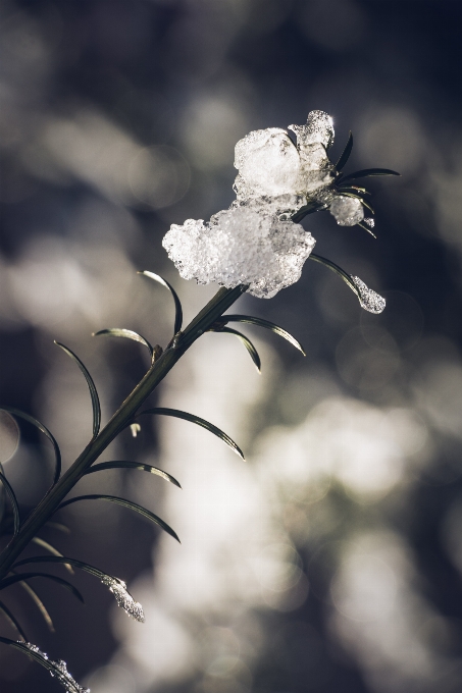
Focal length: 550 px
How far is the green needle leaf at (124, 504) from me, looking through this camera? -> 3.7 in.
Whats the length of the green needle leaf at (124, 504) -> 0.8 in.
